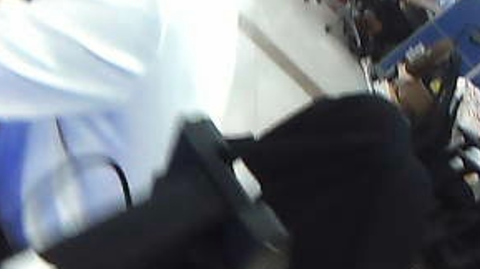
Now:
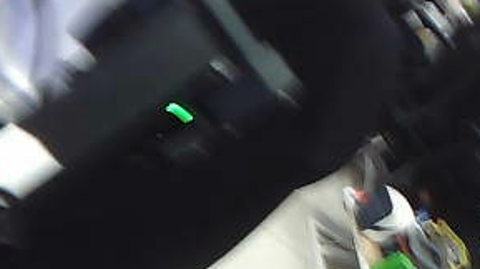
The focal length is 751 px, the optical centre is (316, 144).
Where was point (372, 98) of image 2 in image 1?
[408, 244]
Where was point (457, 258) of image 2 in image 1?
out of view
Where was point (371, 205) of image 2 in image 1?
out of view
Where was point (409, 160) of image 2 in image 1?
out of view
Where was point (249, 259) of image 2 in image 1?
out of view
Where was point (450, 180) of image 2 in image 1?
out of view
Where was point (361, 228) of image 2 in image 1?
out of view
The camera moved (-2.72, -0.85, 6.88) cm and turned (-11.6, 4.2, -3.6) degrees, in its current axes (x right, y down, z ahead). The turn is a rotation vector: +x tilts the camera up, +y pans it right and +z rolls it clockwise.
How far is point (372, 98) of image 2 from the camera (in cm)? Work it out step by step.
Same point in image 1: (408, 244)
Lens distortion: small
Without the rotation = (408, 244) rotated by (11.6, -4.2, 3.6) degrees = (350, 95)
Parallax in x = 350 - 372 = -22 px
Pixels from centre = 350 - 316 = 34 px
Depth = (focal length · move right - pixels from centre · move ahead) / parallax = (751 · (-2.72) - 34 · 6.88) / (-22) = (-2042.72 - 233.92) / (-22) = -2276.64 / (-22) = 103.5 cm
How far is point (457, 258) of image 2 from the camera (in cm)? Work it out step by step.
Same point in image 1: out of view, so can't triangulate
Depth by eye ≈ 300.8 cm
